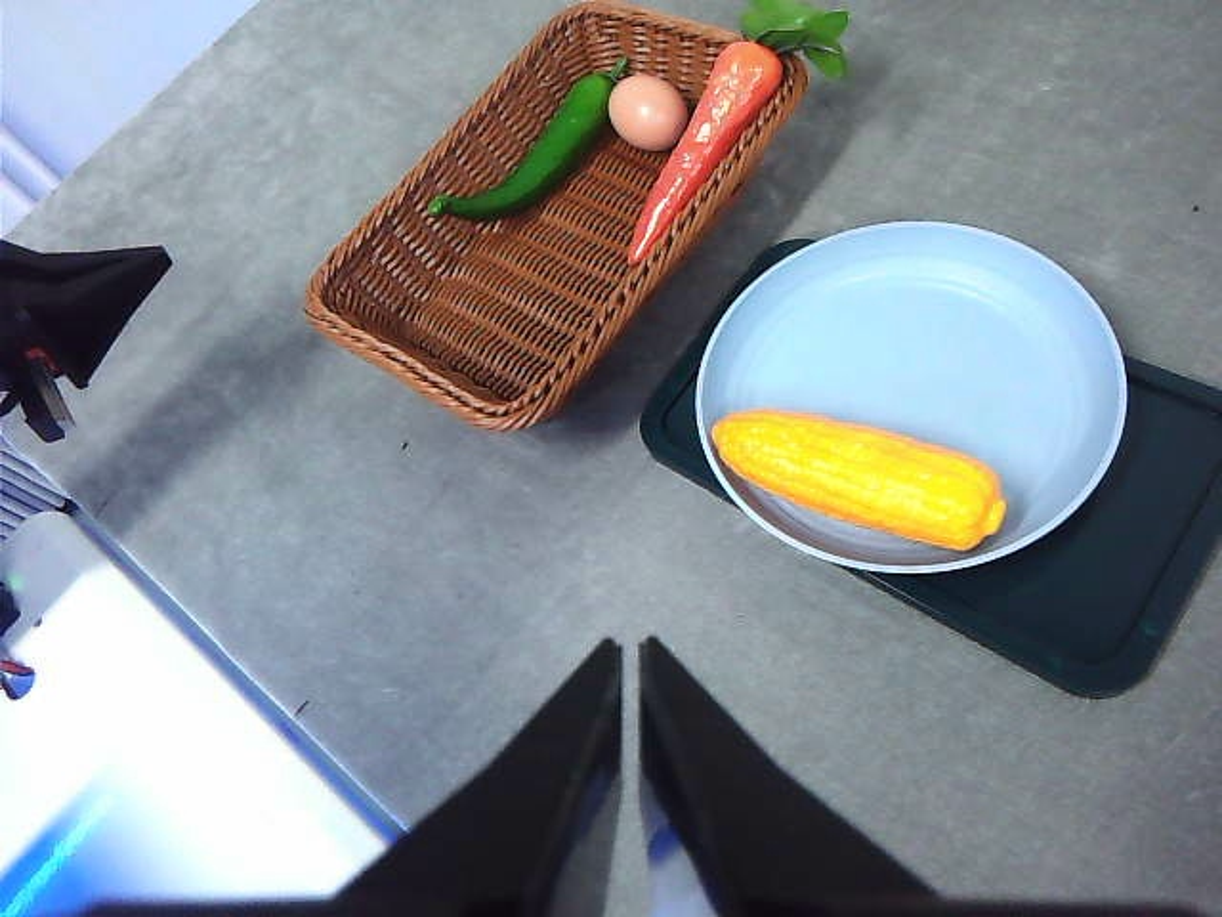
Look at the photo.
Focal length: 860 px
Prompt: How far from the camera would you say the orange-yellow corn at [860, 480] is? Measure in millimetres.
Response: 384

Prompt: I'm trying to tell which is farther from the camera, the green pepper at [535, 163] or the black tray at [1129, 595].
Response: green pepper

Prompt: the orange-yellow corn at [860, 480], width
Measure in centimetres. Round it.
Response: 4

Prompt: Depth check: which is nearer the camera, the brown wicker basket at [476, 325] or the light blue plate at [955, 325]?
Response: light blue plate

